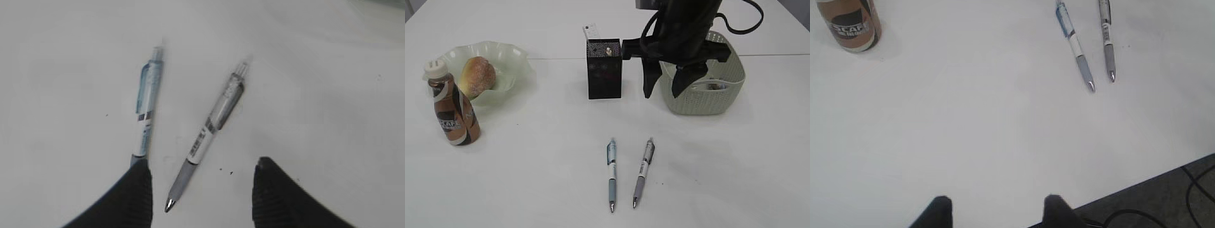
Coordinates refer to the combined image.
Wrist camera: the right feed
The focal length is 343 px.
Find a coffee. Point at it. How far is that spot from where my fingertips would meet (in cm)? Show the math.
Where the fingertips would meet: at (998, 220), depth ≈ 12.0 cm
Coffee: at (847, 15), depth ≈ 35.6 cm
Ahead = object depth - fingertip depth = 35.6 - 12.0 = 23.6 cm
Right of the fingertips ≈ -15.1 cm
Down from the fingertips ≈ -15.0 cm
Distance = √(ahead² + right² + down²) = √(23.6² + (-15.1)² + (-15.0)²) = 31.8 cm
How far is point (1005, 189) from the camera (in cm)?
42.1
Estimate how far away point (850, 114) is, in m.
0.413
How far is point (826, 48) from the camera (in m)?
0.427
